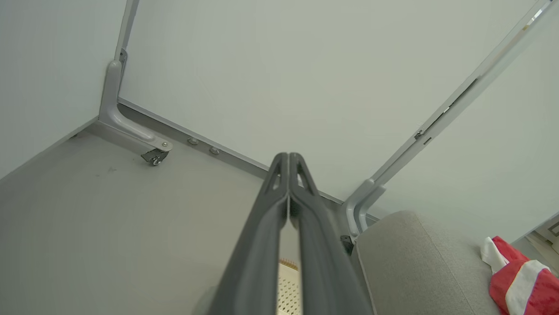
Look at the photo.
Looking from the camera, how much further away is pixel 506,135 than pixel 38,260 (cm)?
about 40.1 cm

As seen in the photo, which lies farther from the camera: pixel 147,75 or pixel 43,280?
pixel 147,75

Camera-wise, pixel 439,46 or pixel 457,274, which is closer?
pixel 457,274

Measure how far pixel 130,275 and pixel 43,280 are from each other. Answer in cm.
about 14.1 cm

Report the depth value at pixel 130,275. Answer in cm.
about 47.2 cm

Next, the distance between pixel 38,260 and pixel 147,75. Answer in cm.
about 51.9 cm

